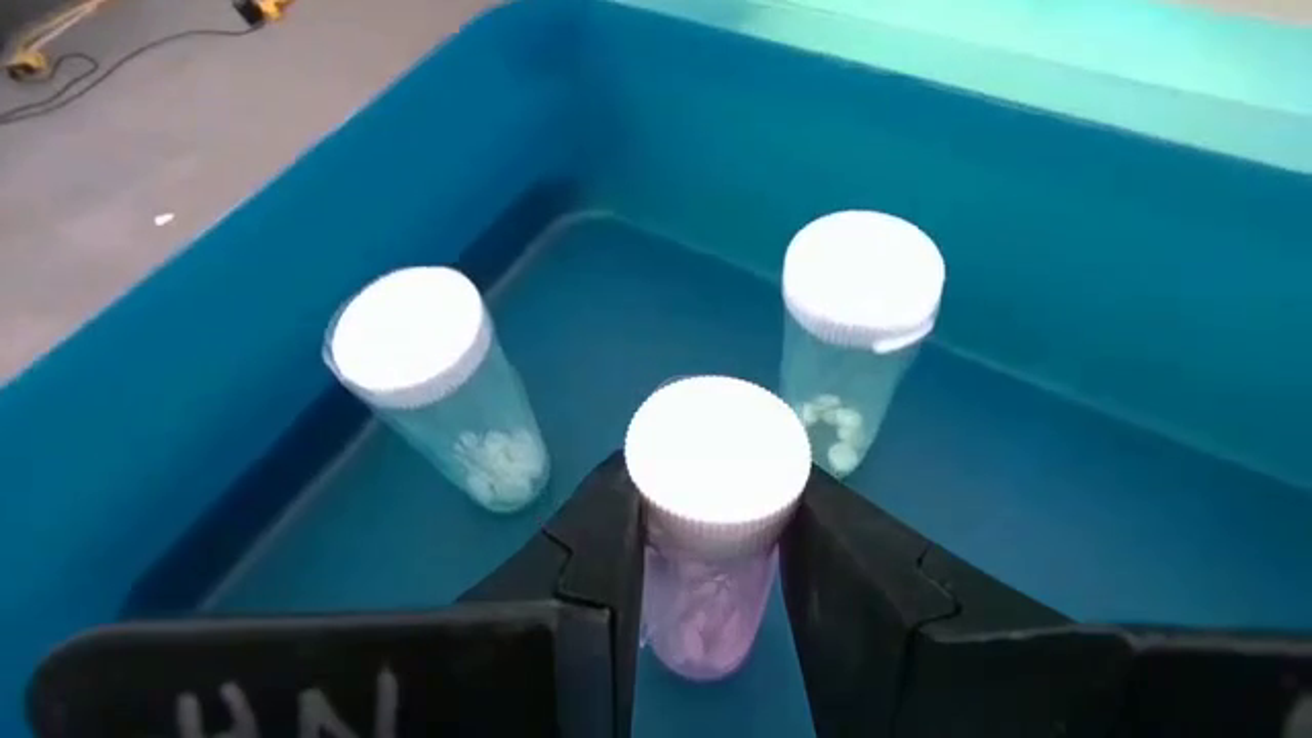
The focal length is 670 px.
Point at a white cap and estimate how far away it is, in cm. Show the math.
Position in the image: (864, 263)
Edges: (784, 265), (939, 293)
Size in pixels = √((939 − 784)² + (293 − 265)²) = 158 px
True size ≈ 2.6 cm
Depth = focal length × true size ÷ size in pixels = 670 × 2.6 ÷ 158 = 11.0 cm
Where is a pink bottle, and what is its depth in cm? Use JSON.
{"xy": [718, 447], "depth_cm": 9.2}
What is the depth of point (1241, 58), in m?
0.23
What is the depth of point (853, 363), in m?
0.12
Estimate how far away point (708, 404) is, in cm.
9.6
